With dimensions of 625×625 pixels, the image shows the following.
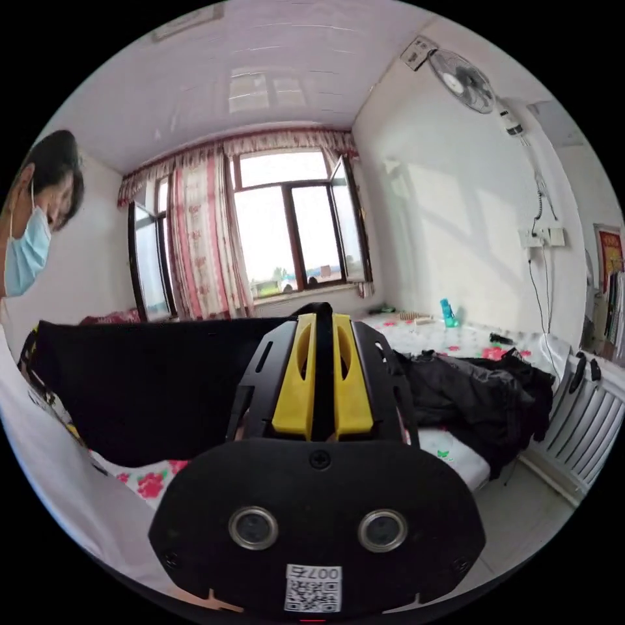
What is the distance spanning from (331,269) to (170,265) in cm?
221.8

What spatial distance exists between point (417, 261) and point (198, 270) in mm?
2540

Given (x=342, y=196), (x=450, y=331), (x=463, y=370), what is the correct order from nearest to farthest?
(x=463, y=370) → (x=450, y=331) → (x=342, y=196)

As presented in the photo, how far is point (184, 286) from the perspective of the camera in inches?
76.45

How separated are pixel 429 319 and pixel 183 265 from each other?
9.586 feet

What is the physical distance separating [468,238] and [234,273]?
2422 mm

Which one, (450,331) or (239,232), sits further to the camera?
(239,232)

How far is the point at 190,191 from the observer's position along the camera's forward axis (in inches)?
68.72

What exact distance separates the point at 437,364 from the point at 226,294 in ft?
7.214

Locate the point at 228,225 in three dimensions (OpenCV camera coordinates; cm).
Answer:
(-102.8, -113.1, 194.8)

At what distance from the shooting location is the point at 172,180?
1.619 meters

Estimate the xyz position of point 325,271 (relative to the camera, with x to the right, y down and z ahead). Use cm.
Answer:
(19.6, -66.7, 257.1)

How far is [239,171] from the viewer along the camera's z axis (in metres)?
1.997

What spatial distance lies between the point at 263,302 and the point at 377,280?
1537 millimetres

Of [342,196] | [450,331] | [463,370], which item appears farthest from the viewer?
[342,196]

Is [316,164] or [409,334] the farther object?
[316,164]

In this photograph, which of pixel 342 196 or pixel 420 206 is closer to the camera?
pixel 420 206

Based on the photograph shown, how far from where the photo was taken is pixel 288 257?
2395 mm

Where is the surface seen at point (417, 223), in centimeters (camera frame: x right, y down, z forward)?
(105.8, -94.0, 151.0)

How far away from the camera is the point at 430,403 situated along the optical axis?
63.5 centimetres

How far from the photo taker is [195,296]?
2029mm

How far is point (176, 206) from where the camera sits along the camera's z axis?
68.63 inches

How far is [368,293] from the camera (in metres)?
2.317
